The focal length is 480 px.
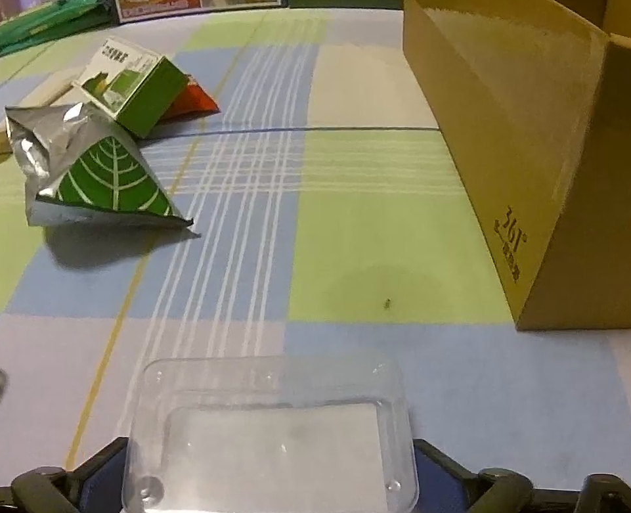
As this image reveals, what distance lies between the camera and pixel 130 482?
10.9cm

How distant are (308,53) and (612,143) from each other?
0.357 meters

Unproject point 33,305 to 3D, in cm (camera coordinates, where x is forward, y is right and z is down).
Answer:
(21.8, -14.1, 2.1)

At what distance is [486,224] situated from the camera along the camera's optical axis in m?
0.241

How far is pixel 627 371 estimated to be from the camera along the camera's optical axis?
18.5 cm

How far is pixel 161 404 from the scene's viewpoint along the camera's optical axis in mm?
128

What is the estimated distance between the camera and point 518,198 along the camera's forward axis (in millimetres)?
197

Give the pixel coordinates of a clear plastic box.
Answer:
(272,438)

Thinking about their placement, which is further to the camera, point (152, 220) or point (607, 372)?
point (152, 220)

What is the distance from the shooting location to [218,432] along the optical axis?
0.399 feet

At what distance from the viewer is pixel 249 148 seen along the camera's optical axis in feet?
1.040

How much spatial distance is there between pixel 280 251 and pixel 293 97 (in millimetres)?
179

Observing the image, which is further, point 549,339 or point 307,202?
point 307,202

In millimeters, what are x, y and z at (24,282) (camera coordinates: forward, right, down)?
(231, -155, 9)

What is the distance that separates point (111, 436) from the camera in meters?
0.165

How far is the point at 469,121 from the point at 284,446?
210 mm

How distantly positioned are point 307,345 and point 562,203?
11.4cm

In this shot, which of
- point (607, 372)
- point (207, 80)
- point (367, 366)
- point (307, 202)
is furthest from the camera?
point (207, 80)
